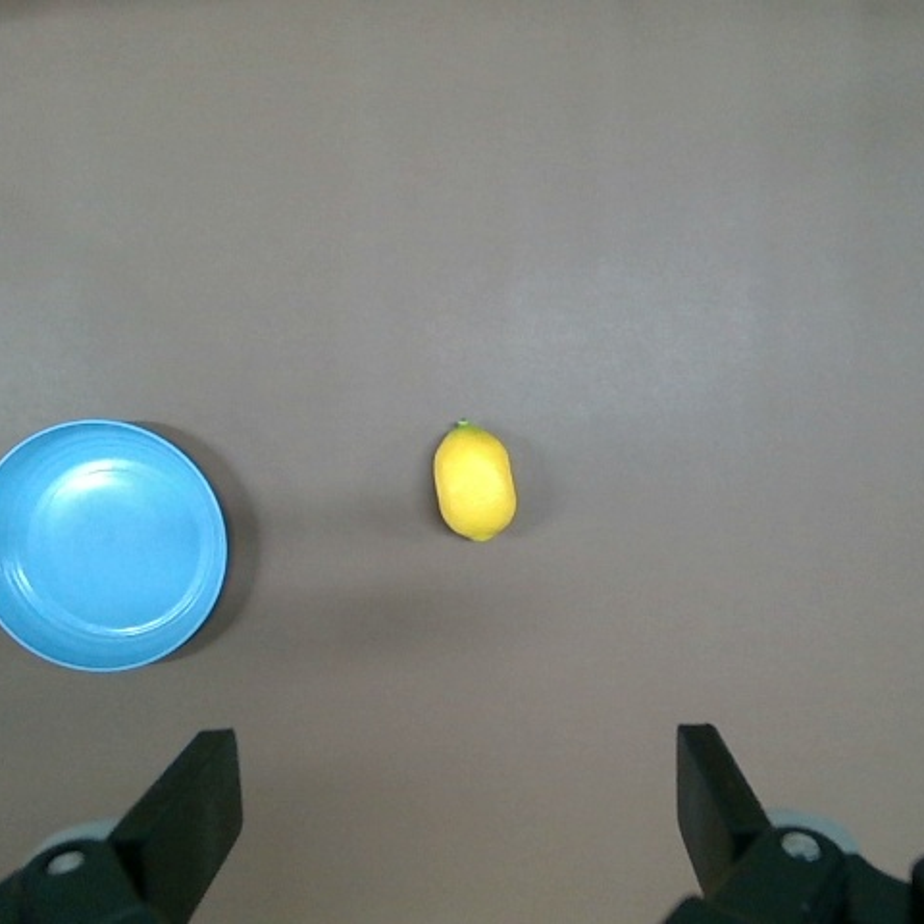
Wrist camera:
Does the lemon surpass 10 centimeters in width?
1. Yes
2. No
2

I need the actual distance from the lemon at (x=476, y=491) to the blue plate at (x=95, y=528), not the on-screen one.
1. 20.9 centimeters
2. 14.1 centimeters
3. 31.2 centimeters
3

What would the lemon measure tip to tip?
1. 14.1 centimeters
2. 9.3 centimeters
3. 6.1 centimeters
2

